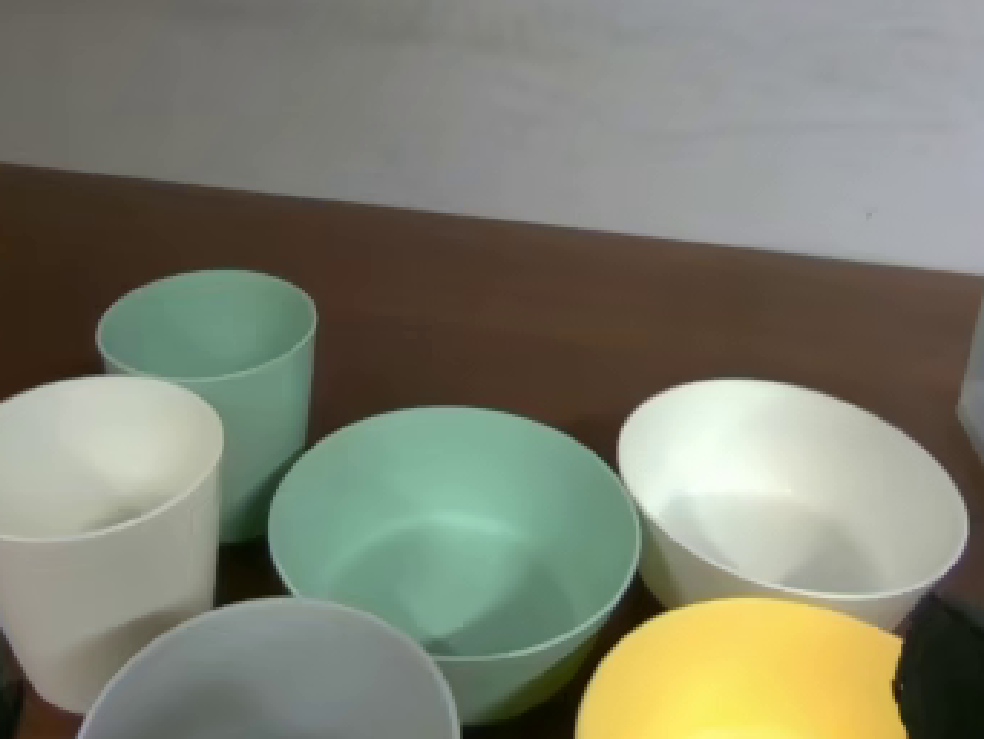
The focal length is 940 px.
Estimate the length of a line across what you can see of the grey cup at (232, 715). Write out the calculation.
Physical span ≈ 7.6 cm
Edges: (90, 715), (456, 715)
Span in the image = 456 - 90 = 366 px
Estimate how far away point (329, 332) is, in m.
0.504
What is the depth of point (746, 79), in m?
0.571
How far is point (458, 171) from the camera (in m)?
0.635
